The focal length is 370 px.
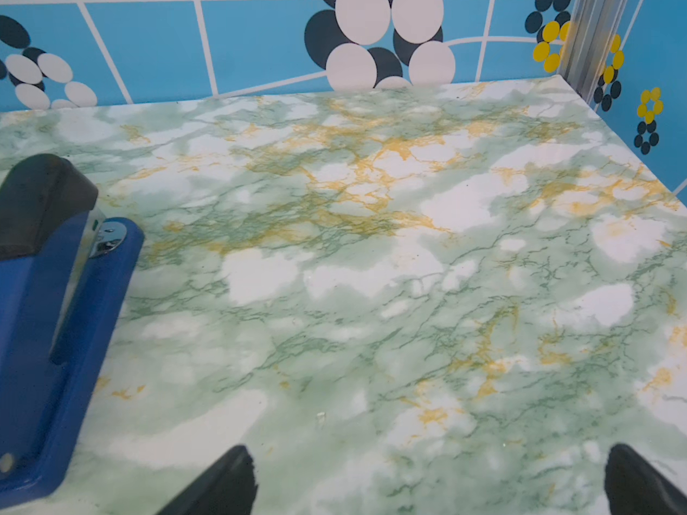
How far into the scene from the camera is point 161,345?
0.213m

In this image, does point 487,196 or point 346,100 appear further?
point 346,100

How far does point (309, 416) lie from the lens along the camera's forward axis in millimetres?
176

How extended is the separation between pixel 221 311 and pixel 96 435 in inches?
2.74

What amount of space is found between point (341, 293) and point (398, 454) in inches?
3.51

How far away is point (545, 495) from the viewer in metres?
0.138

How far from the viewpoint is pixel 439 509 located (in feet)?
0.470

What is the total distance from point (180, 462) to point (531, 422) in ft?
0.510

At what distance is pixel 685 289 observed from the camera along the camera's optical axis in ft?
0.613

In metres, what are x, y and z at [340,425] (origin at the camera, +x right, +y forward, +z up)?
(0.001, 0.172, -0.073)

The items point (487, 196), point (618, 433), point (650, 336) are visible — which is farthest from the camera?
point (487, 196)

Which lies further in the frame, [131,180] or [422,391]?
[131,180]

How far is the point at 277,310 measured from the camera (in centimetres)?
21.7

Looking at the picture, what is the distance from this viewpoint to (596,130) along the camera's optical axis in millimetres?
300

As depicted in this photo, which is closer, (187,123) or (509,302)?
(509,302)

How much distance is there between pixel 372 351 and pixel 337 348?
0.061 feet

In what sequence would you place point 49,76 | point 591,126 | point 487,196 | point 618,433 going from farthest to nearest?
point 49,76
point 591,126
point 487,196
point 618,433

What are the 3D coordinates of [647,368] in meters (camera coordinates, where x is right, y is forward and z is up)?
(0.159, 0.162, -0.055)

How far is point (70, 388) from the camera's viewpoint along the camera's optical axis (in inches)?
7.52

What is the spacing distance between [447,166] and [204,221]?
183mm

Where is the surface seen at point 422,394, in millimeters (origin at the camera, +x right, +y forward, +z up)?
(40, 174, -63)

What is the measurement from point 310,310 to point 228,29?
307 mm

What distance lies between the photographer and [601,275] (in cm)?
20.2
